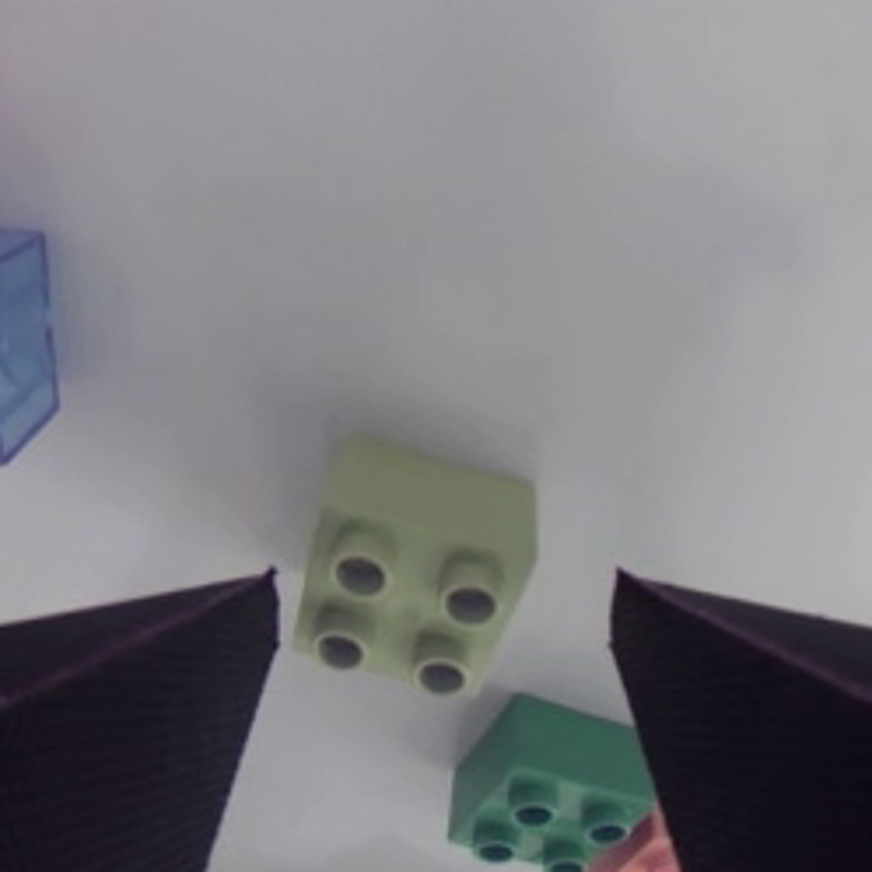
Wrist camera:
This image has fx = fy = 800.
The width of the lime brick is 3.0 cm.
